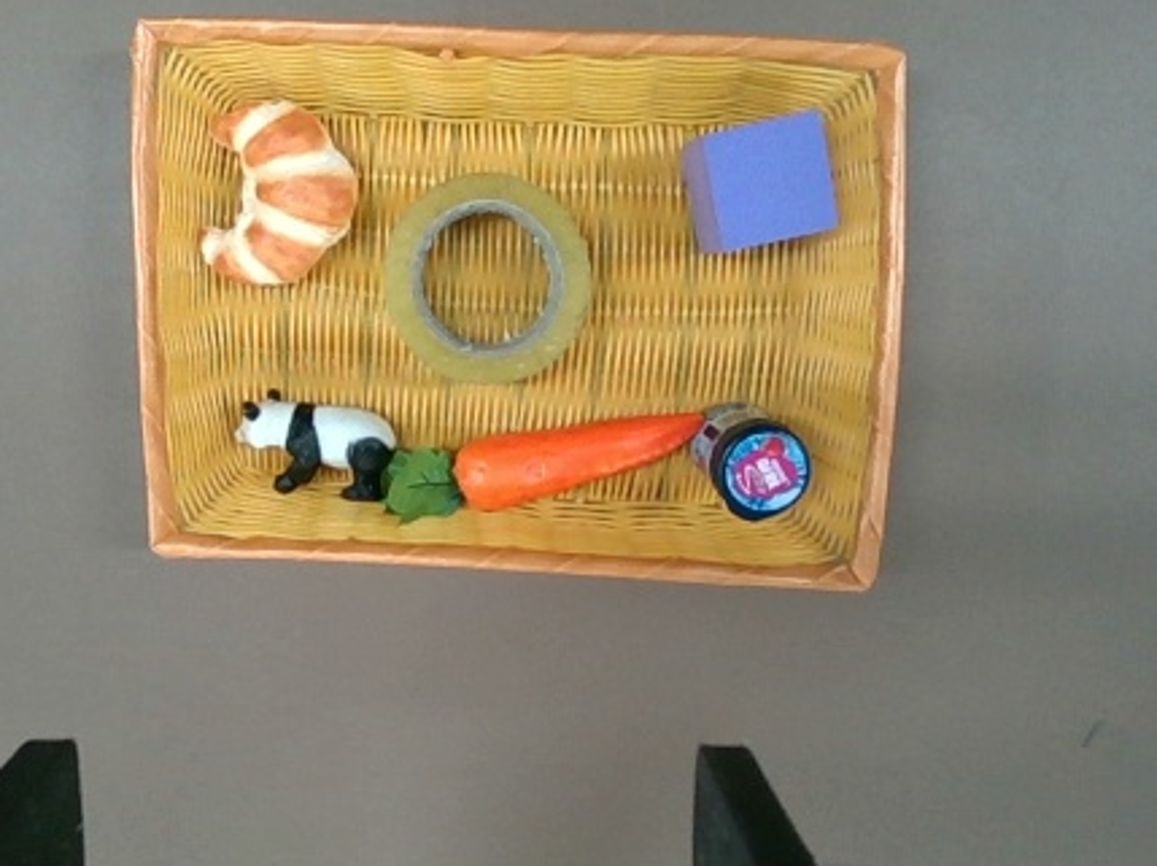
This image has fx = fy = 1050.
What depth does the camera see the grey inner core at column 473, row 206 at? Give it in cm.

55.6 cm

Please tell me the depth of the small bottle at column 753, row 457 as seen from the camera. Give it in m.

0.523 m

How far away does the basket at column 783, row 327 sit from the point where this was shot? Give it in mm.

601 mm

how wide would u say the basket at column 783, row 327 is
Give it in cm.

28.0 cm

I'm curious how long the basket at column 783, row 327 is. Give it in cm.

39.9 cm

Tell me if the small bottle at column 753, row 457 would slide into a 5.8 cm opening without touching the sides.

yes

